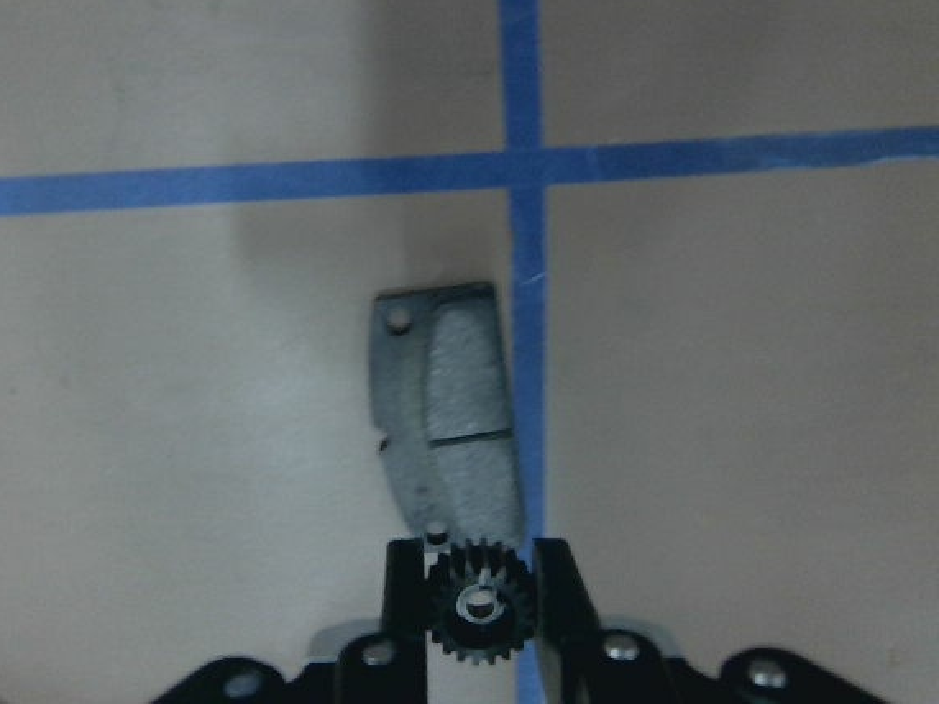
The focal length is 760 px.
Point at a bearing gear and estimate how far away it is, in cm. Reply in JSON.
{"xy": [481, 588], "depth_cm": 14.1}
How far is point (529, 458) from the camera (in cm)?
23.9
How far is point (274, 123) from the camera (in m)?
0.194
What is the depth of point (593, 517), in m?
0.250
